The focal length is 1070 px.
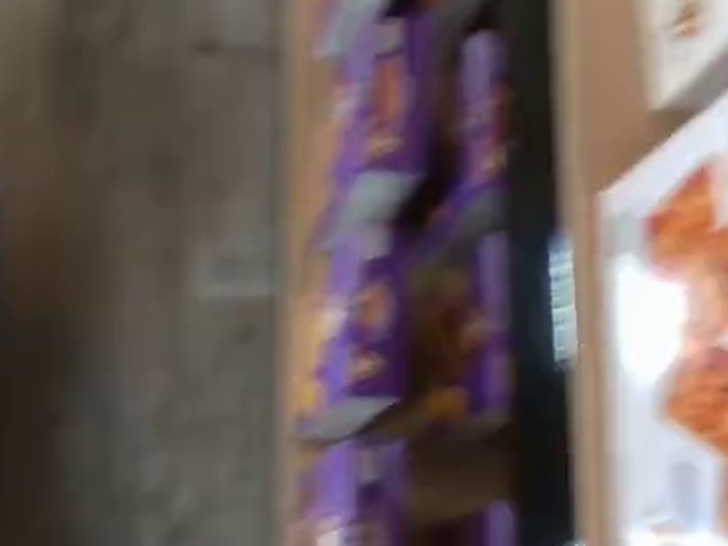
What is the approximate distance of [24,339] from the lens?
3.331 feet

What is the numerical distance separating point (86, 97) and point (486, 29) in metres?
0.402

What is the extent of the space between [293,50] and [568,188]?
2.594 feet

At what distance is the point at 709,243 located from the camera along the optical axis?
0.285 meters

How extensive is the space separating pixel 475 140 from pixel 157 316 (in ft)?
1.205

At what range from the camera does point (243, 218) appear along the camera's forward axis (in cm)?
110.1

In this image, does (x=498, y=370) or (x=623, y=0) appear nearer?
(x=623, y=0)

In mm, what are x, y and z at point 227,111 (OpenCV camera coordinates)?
(-141, -166, 1133)

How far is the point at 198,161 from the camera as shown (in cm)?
110.9

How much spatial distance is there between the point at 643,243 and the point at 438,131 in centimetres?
68.4

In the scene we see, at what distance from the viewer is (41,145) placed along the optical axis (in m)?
1.078

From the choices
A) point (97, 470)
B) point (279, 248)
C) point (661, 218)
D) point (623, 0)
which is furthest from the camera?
point (279, 248)

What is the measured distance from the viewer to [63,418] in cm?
100.1

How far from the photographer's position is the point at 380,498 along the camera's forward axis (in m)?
0.767

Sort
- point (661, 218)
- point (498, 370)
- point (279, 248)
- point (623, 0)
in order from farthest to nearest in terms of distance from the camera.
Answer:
point (279, 248), point (498, 370), point (623, 0), point (661, 218)

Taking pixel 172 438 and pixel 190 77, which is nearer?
pixel 172 438

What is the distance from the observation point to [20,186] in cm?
106.0

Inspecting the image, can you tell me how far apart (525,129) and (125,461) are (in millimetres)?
696

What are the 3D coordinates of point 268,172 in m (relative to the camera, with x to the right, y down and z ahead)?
(-0.098, -0.104, 1.123)

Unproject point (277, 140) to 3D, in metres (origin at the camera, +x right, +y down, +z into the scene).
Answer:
(-0.090, -0.138, 1.136)

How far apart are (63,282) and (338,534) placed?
423 millimetres

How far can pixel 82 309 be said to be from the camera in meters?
1.036

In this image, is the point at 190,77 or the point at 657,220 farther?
the point at 190,77
